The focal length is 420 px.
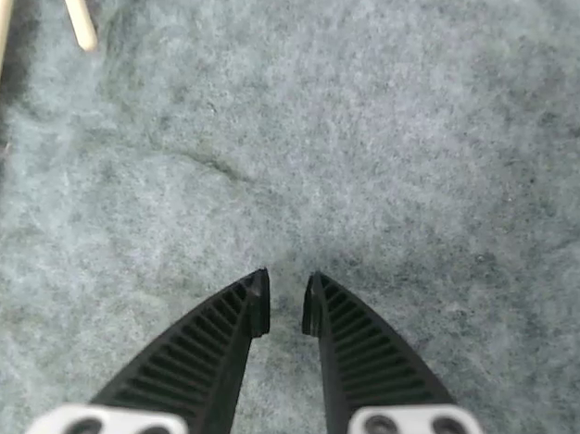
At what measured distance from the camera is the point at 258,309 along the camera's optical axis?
4.39 inches

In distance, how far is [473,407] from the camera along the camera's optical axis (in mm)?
130

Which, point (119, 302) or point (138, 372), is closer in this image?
point (138, 372)

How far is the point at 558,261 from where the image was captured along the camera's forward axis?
13.2 cm

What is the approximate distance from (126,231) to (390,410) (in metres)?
0.10

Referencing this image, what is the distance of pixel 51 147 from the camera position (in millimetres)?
141

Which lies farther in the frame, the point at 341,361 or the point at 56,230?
the point at 56,230

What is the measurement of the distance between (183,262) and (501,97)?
0.380 feet

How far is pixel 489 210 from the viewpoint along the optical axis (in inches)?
5.31

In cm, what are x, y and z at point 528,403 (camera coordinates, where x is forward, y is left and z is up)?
(12.9, -7.3, -5.7)

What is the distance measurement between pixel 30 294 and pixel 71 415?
83mm

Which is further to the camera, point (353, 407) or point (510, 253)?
point (510, 253)

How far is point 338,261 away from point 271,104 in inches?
2.22

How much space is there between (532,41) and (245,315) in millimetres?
125

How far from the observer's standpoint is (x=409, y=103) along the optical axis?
0.453ft

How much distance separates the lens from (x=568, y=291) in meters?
0.13

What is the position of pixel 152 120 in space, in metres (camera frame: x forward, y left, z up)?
(0.140, 0.046, 0.032)

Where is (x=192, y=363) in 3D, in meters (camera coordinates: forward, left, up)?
(0.090, 0.021, -0.031)

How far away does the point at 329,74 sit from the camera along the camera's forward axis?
0.457 ft

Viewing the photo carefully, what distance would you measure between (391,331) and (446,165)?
64 mm

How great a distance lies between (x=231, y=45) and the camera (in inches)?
5.55
